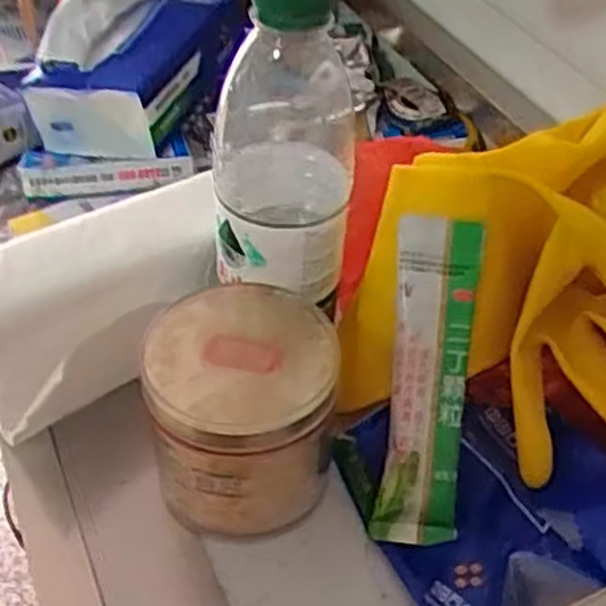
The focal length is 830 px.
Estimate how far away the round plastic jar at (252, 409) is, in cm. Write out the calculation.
Edge pixels: (240, 282), (240, 536)
Actual size ≈ 11.8 cm
Size in pixels = 536 - 282 = 254 px
Distance = focal length · actual size / size in pixels = 830 · 11.8 / 254 = 38.6 cm
